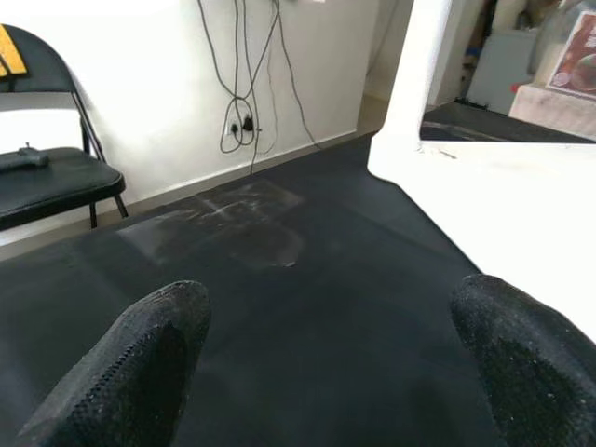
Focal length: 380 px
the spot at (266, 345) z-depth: 0.199 metres
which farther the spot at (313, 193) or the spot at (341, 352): the spot at (313, 193)
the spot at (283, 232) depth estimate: 0.290 metres
